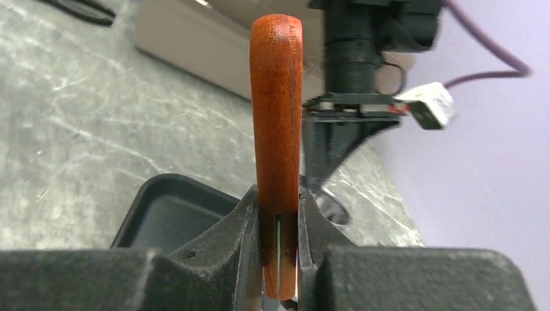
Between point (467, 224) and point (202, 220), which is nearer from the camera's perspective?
point (202, 220)

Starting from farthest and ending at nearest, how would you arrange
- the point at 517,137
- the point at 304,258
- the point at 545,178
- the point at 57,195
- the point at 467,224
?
the point at 467,224 > the point at 517,137 > the point at 545,178 > the point at 57,195 > the point at 304,258

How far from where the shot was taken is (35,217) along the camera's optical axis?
0.290 m

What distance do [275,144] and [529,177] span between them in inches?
21.03

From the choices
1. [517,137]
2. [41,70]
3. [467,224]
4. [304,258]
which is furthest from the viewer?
[467,224]

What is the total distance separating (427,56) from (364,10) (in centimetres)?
41.0

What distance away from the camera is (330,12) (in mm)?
330

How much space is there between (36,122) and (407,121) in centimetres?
61.9

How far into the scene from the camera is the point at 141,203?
13.13 inches

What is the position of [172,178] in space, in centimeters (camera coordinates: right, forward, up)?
(-11.0, 36.1, -2.5)

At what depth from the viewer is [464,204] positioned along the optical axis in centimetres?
54.5

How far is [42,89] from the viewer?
37.4 centimetres

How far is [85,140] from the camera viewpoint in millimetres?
362

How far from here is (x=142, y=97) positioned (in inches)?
17.54

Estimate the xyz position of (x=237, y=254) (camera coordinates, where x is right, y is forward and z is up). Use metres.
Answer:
(-0.009, 0.076, -0.023)

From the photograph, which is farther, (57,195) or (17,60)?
(17,60)

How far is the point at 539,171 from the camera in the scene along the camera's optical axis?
1.506 ft

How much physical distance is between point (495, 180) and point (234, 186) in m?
0.418

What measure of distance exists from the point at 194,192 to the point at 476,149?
473 mm

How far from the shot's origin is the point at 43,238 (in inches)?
11.15

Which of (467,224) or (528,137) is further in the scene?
(467,224)

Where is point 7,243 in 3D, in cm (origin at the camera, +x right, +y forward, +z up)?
(-20.9, 26.9, -6.9)

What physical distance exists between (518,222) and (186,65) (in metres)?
0.560
